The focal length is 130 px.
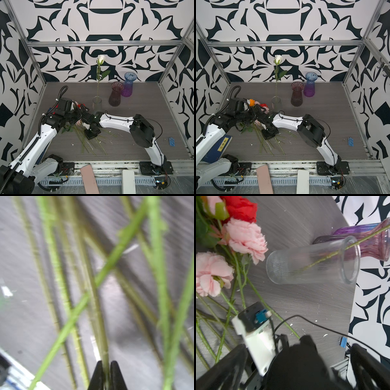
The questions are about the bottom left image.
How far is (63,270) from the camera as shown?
0.100m

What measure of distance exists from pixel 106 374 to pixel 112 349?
34 mm

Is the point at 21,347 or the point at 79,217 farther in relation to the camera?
the point at 21,347

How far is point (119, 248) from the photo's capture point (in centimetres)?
7.4

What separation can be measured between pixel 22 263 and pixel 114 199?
0.291ft

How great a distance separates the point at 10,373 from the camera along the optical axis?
0.699 ft

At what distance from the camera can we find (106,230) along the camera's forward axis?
0.077 m

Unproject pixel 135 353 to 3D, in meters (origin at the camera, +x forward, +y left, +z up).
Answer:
(0.104, -0.031, -0.046)

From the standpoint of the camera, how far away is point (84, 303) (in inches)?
3.86

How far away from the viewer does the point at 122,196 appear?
66 mm

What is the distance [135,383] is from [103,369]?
58mm

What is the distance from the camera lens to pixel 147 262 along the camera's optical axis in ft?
0.243

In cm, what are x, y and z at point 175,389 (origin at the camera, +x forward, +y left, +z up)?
(10.1, -6.5, -7.4)

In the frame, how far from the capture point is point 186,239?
6.3cm

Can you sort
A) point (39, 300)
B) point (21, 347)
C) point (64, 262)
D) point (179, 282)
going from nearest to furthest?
point (179, 282)
point (64, 262)
point (39, 300)
point (21, 347)

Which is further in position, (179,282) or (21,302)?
(21,302)

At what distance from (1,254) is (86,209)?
3.50 inches

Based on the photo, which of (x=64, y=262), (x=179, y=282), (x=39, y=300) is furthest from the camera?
(x=39, y=300)

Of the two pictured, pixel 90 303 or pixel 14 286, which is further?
pixel 14 286

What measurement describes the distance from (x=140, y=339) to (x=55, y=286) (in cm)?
7.9

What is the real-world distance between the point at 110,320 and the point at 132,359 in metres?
0.038

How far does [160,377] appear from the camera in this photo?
0.103 metres

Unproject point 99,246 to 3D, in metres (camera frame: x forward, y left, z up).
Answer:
(0.080, -0.002, 0.027)
